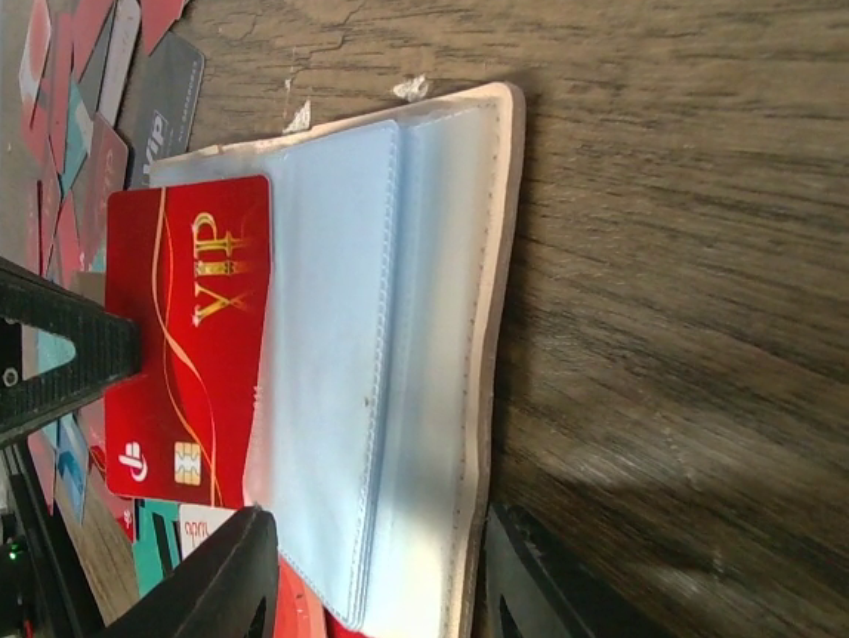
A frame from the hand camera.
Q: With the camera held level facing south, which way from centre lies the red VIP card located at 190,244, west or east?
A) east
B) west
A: A
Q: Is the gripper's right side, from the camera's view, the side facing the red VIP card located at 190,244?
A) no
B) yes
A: A
